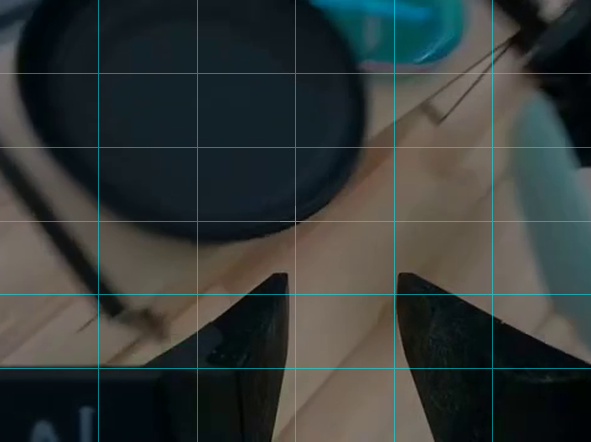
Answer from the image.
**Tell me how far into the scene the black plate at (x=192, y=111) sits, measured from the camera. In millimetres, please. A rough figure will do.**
About 239 mm

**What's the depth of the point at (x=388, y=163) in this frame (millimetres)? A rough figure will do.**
About 460 mm

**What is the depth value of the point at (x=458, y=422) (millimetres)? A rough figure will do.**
About 71 mm

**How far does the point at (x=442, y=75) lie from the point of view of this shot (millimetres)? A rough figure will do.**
About 320 mm

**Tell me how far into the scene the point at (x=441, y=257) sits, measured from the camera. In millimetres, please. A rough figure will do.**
About 432 mm

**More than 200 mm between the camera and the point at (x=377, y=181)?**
Yes

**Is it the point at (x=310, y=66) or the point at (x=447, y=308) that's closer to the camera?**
The point at (x=447, y=308)

